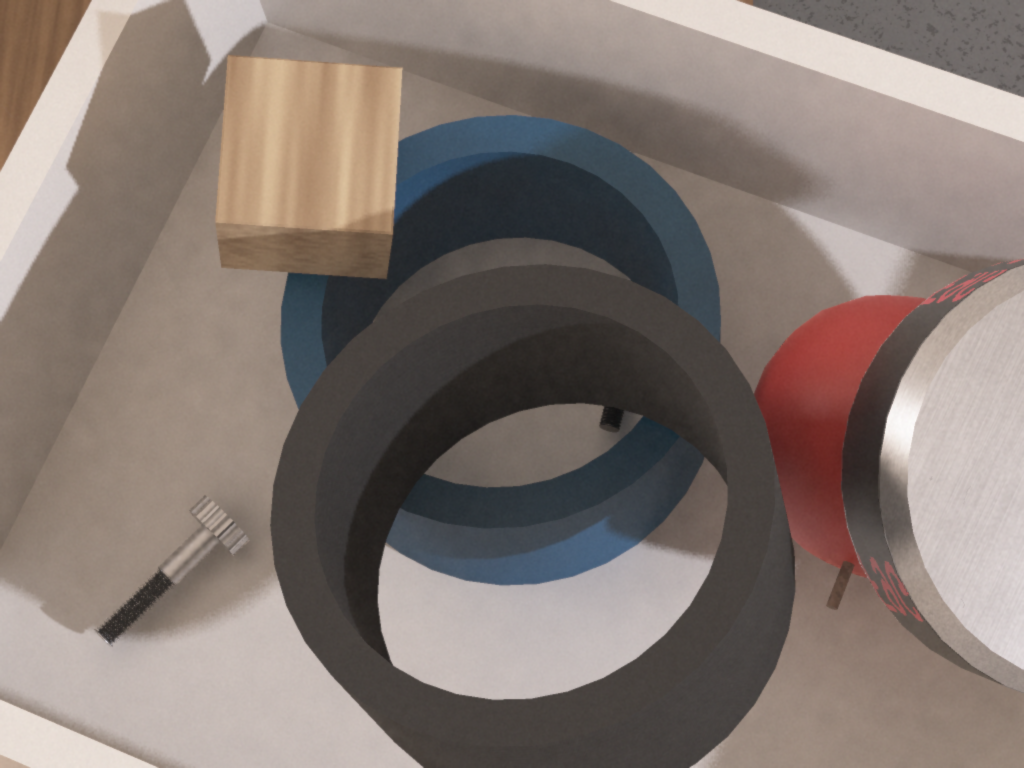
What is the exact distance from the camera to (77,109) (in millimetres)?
472

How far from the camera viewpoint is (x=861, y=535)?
16.94 inches

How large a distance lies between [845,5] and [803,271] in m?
0.074

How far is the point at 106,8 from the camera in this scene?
1.573ft

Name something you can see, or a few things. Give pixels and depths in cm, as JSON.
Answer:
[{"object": "bolt", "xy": [178, 564], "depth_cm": 50.2}]

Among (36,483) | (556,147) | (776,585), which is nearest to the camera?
(776,585)

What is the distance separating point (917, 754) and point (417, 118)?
0.191 m

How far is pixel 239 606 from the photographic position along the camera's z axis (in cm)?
50.8

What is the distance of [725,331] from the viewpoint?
0.522 m

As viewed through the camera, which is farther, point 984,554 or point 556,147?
point 556,147

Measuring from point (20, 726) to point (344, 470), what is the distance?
0.259ft

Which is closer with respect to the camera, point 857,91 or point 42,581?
point 857,91

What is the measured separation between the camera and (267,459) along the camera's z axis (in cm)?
52.0

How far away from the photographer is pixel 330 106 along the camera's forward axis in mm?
453

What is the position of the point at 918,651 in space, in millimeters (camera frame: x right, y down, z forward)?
(89, 59, 494)

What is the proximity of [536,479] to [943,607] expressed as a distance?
0.418 ft

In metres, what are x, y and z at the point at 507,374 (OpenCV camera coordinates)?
(-0.001, -0.002, 0.449)

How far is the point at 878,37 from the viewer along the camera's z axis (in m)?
0.550
